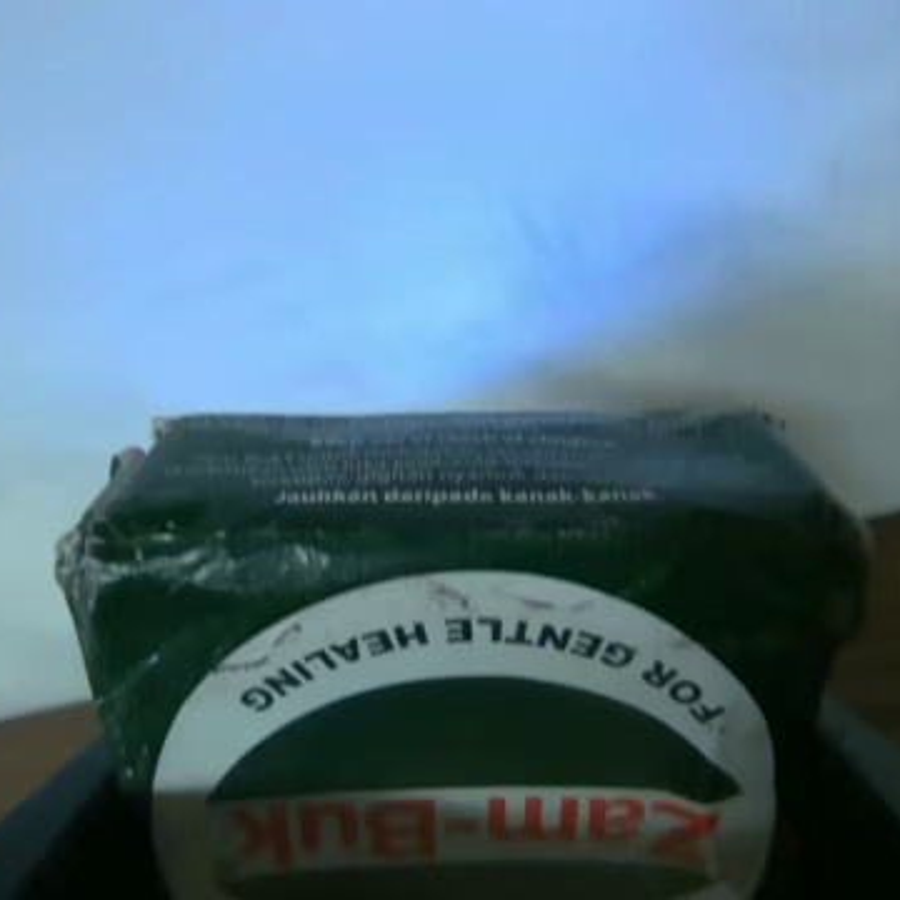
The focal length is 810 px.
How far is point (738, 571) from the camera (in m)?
0.06
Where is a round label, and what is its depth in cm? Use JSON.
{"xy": [476, 738], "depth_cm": 6.6}
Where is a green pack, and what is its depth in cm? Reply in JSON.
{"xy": [463, 633], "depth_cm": 6.3}
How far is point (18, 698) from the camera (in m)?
0.40
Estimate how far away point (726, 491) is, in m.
0.07
